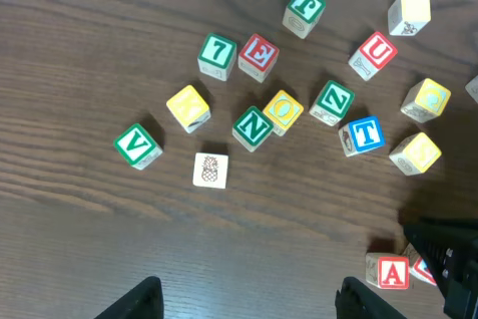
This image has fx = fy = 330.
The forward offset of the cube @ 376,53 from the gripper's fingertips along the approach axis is 27 cm.
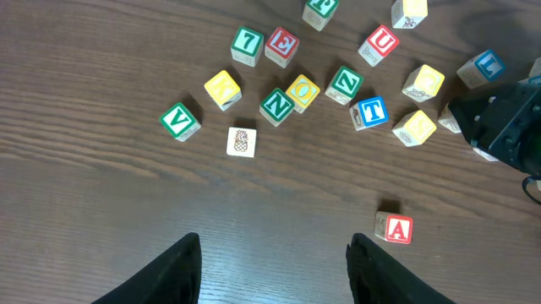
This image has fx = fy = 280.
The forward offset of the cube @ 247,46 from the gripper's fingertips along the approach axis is 26 cm.
